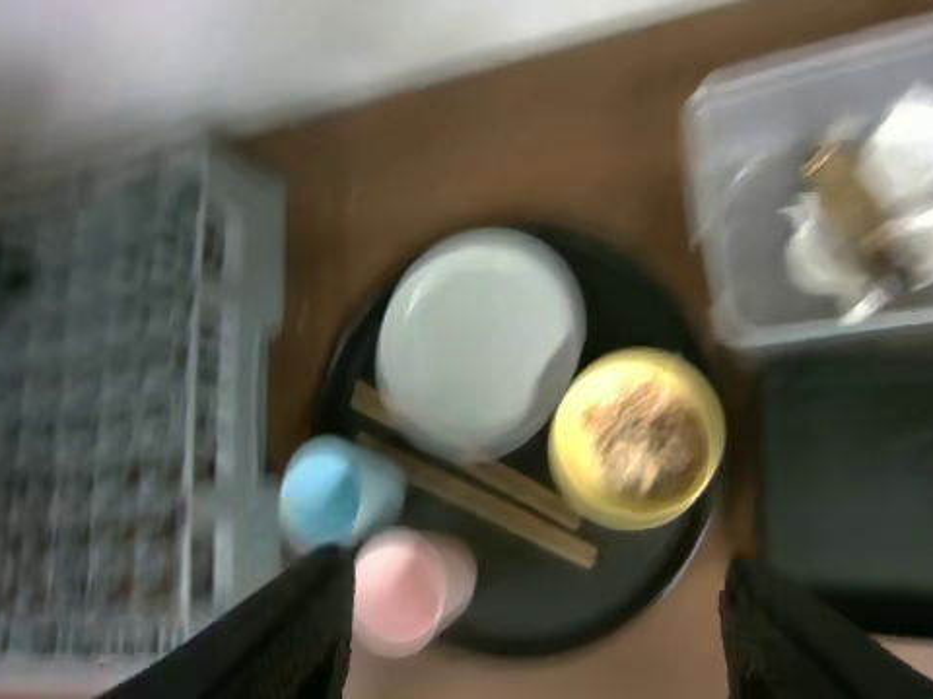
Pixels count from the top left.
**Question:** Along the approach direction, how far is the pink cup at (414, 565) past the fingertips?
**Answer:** Roughly 0.280 m ahead of the tips.

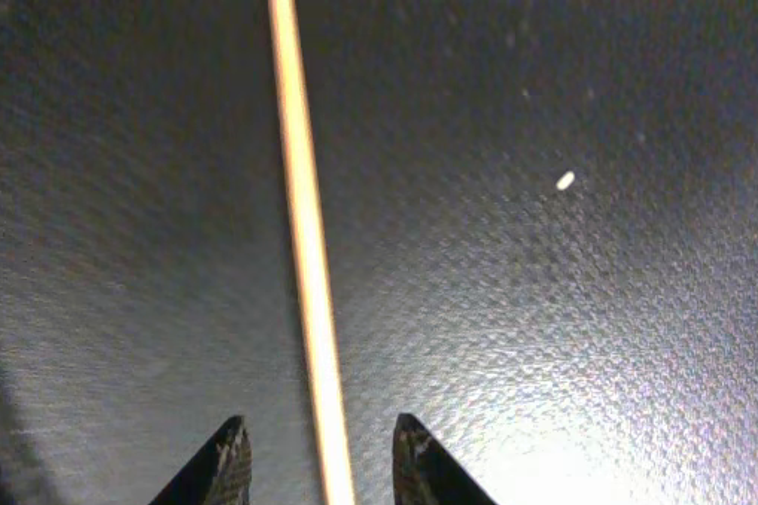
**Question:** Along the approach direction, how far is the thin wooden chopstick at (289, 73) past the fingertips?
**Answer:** Roughly 0.071 m ahead of the tips.

